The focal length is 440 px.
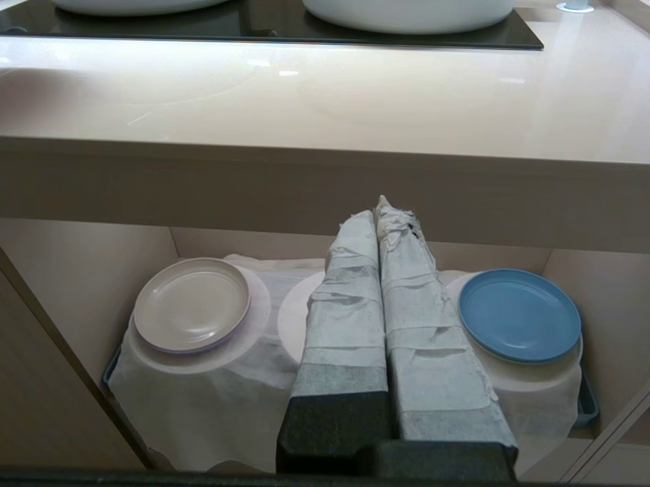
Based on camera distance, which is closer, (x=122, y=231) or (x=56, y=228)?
(x=56, y=228)

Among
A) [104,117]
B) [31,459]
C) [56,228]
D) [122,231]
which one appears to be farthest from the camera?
[31,459]

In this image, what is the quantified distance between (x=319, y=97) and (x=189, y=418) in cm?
53.2

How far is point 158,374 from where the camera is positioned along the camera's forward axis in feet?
2.236

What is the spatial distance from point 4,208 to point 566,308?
778 mm

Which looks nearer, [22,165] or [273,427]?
[22,165]

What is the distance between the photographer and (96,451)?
0.849 metres

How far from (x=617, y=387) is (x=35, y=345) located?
819 mm

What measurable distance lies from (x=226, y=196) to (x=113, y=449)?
27.04 inches

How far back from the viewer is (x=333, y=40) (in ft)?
1.854

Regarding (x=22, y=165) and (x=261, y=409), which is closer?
(x=22, y=165)

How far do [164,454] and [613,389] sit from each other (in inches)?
27.45

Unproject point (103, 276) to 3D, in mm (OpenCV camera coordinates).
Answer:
(-348, 52, 700)

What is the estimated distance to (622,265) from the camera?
603 millimetres

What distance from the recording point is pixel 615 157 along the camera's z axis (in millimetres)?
336

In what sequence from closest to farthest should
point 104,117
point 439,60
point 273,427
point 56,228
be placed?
point 104,117 < point 439,60 < point 56,228 < point 273,427

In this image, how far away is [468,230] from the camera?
401 mm

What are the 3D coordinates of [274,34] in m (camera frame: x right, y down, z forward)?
(-0.067, -0.278, 0.584)

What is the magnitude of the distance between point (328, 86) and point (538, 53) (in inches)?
10.87

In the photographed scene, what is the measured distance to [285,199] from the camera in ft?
1.292

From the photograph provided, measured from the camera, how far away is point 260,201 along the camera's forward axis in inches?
15.73

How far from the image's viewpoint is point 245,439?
2.239 ft

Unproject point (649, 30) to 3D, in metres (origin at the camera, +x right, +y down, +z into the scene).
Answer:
(0.440, -0.289, 0.574)
